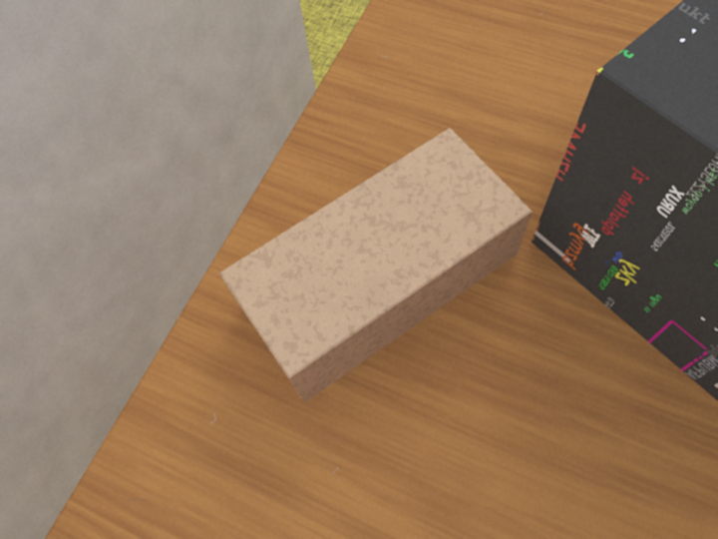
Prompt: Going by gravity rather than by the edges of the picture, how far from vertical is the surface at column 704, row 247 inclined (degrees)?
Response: 0 degrees

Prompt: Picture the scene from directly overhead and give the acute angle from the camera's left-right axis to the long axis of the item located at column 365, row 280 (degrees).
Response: 35 degrees

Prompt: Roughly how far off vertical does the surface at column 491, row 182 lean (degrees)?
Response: 90 degrees

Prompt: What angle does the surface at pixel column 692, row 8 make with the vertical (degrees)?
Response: 90 degrees

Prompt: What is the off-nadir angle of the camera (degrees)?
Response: 26 degrees

